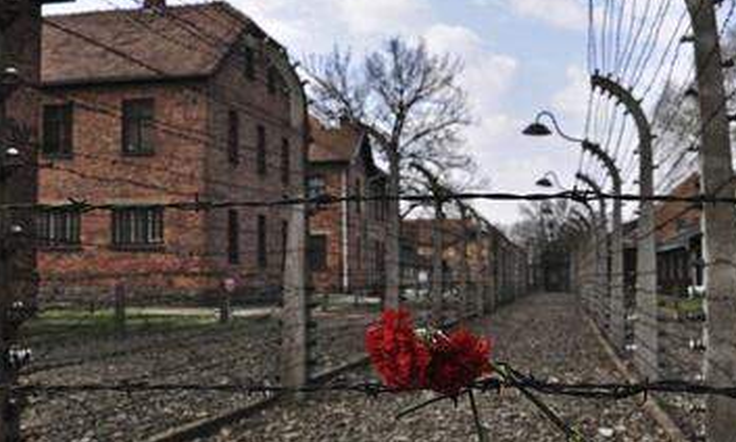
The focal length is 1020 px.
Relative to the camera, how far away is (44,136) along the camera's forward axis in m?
28.2

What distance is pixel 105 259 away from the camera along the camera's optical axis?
90.6 ft

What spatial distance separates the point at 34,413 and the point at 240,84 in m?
25.4

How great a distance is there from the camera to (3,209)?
10.7 feet

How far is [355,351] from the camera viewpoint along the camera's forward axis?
15.0m

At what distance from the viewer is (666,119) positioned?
1509 centimetres

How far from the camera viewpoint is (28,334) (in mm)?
11963

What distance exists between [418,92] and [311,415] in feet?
146

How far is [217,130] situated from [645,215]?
20934 millimetres

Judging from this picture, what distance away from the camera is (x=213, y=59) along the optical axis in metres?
29.7

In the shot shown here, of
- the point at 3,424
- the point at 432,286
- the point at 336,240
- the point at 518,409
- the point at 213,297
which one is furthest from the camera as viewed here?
the point at 336,240

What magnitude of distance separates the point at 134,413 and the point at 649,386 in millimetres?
6541

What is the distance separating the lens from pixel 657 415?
8220 millimetres

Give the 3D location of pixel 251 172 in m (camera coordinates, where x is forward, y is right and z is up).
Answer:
(33.56, -3.88, 1.63)

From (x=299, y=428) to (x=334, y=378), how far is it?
3477 mm

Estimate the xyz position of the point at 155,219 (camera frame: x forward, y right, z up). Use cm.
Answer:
(2827, -596, 3)

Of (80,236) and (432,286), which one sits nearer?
(432,286)

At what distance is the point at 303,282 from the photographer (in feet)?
30.1

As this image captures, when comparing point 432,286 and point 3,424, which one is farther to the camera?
point 432,286

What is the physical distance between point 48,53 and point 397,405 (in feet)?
81.0

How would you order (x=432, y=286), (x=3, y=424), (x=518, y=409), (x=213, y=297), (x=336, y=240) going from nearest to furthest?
1. (x=3, y=424)
2. (x=518, y=409)
3. (x=432, y=286)
4. (x=213, y=297)
5. (x=336, y=240)

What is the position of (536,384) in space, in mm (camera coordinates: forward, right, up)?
(2208, 354, -343)

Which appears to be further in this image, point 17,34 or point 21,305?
point 17,34
